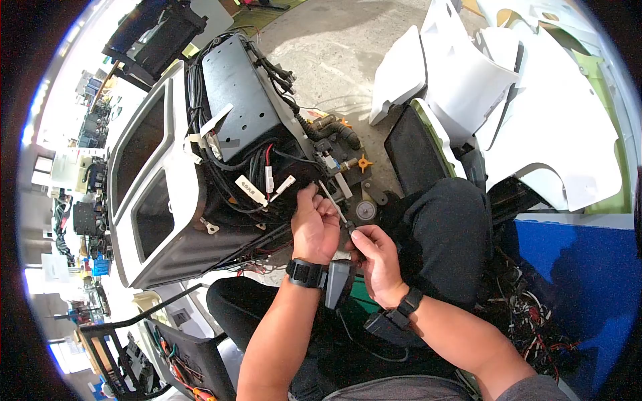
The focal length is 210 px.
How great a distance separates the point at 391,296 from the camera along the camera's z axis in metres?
0.267

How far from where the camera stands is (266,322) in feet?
0.831

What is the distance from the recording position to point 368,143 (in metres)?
0.803

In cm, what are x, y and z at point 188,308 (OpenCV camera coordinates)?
(-86.4, 57.4, 88.2)

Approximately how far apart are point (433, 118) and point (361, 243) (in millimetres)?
389

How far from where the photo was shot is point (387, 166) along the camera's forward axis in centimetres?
77.8

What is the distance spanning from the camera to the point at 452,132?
0.486 metres

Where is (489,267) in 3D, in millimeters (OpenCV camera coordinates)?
(446, 163, 464)

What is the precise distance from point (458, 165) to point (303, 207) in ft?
1.297

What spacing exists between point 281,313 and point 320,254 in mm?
100

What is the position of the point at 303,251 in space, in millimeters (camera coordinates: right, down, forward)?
(-45, 56, 283)

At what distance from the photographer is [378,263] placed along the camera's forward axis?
0.891ft

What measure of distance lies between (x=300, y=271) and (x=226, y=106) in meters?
0.241

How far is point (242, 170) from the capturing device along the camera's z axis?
0.722 feet

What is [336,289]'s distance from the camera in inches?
10.17

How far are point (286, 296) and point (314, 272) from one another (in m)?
0.052

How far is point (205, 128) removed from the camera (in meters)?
0.204
